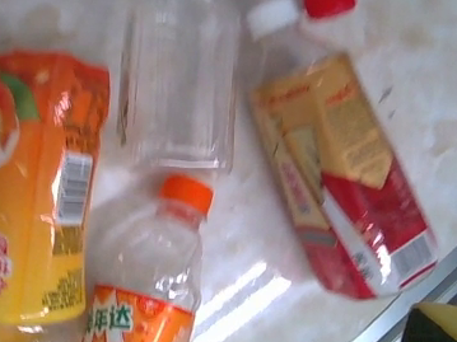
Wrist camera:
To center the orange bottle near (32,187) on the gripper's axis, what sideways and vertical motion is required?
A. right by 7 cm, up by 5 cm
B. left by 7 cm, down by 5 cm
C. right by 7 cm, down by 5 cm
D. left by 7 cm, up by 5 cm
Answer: B
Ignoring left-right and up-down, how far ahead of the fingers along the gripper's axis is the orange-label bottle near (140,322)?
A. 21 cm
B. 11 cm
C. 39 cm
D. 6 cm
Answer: B
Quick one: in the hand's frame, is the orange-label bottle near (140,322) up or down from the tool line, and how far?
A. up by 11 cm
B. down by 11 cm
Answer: B
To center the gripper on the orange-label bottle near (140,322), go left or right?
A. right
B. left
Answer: B
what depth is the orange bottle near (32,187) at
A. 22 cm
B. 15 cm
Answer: A
